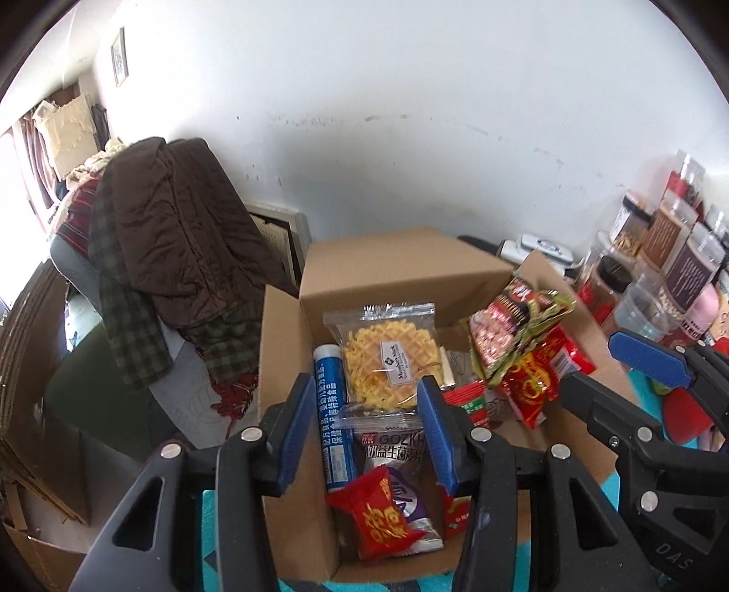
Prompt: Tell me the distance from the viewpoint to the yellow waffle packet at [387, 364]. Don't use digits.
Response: Nine inches.

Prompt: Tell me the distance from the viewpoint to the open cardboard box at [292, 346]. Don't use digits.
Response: Eight inches.

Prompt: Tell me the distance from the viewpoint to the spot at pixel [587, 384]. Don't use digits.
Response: Three inches.

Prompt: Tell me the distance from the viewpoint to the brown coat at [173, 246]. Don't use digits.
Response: Nineteen inches.

